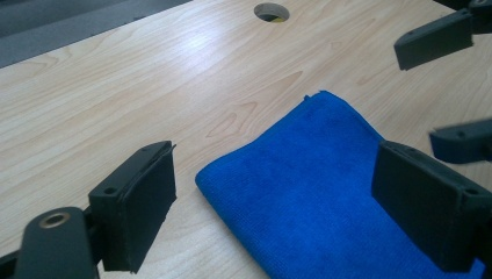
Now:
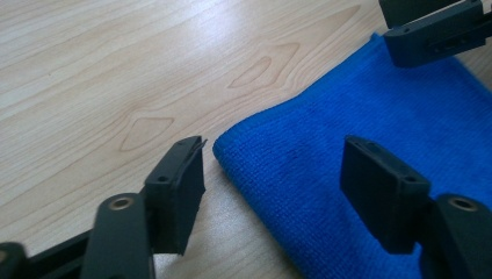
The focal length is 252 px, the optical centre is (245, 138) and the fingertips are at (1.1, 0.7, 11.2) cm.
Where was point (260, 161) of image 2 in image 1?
[224, 187]
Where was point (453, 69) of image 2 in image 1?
[355, 119]
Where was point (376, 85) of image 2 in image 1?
[308, 131]
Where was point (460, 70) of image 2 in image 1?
[361, 120]
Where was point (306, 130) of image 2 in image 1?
[257, 165]
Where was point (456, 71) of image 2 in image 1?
[358, 120]
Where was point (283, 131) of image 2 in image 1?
[240, 167]
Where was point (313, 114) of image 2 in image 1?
[262, 153]
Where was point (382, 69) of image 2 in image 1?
[311, 120]
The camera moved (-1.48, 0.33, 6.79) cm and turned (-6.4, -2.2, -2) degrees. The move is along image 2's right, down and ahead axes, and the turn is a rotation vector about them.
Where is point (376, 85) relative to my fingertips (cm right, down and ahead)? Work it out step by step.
Same point in image 1: (308, 131)
Lens distortion: small
With the camera's turn undone = (308, 131) rotated by (6.4, 2.2, 2) degrees = (320, 105)
Disparity in x = 320 − 376 = -56 px
Pixels from centre = 320 − 245 = 75 px
Depth = (focal length × move right − pixels from centre × move ahead) / disparity = (252 × (-1.48) − 75 × 6.79) / (-56) = (-372.96 − 509.25) / (-56) = -882.21 / (-56) = 15.8 cm
Right of the camera = (x − centre x) × depth / focal length = (376 − 245) × 15.8 / 252 = 8.2 cm
Down from the camera = (y − centre y) × depth / focal length = (85 − 138) × 15.8 / 252 = -3.3 cm
From the fingertips = (right, down, depth) − fingertips = (8.2, -3.3, 15.8) − (1.1, 0.7, 11.2) = (7.1, -4.0, 4.6) cm
Would closing now pinch that exact spot? no
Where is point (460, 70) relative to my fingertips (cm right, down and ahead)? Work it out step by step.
Same point in image 1: (361, 120)
Lens distortion: small
With the camera's turn undone = (361, 120) rotated by (6.4, 2.2, 2) degrees = (376, 95)
Disparity in x = 376 − 460 = -84 px
Pixels from centre = 376 − 245 = 131 px
Depth = (focal length × move right − pixels from centre × move ahead) / disparity = (252 × (-1.48) − 131 × 6.79) / (-84) = (-372.96 − 889.49) / (-84) = -1262.45 / (-84) = 15.0 cm
Right of the camera = (x − centre x) × depth / focal length = (460 − 245) × 15.0 / 252 = 12.8 cm
Down from the camera = (y − centre y) × depth / focal length = (70 − 138) × 15.0 / 252 = -4.0 cm
From the fingertips = (right, down, depth) − fingertips = (12.8, -4.0, 15.0) − (1.1, 0.7, 11.2) = (11.7, -4.7, 3.8) cm
Would closing now pinch that exact spot? no
